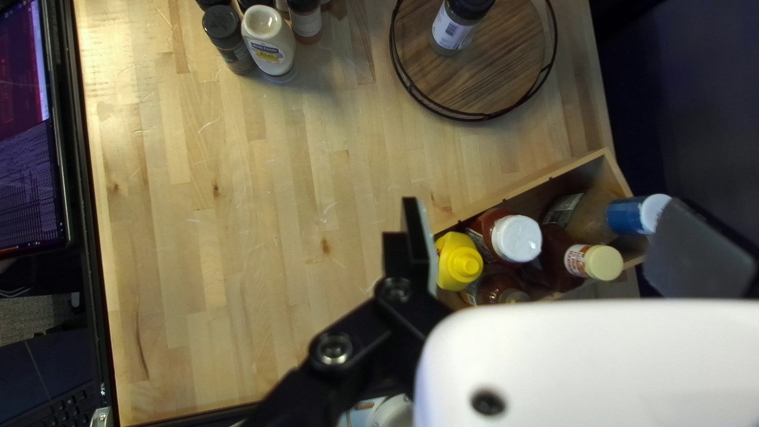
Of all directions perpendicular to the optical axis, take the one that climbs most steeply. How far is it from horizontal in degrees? 7°
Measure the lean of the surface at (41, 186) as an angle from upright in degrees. 61°
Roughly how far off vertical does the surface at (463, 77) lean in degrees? 89°
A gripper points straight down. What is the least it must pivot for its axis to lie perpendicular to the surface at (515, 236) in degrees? 5°
